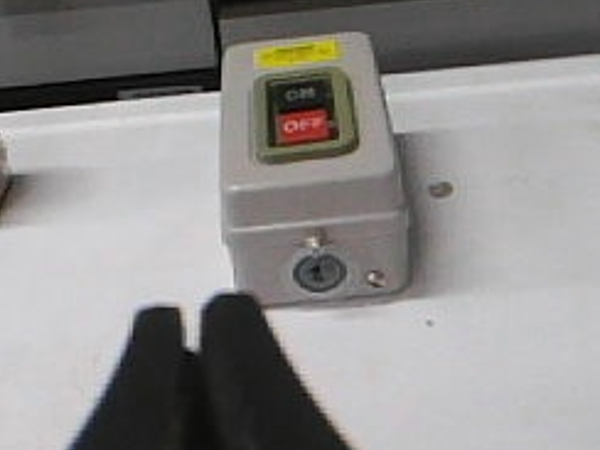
> Verify: width of the grey switch box > 40 millimetres? Reply YES or NO.
YES
> I want to know how far the grey switch box is from the camera. In mm, please.
About 374 millimetres.
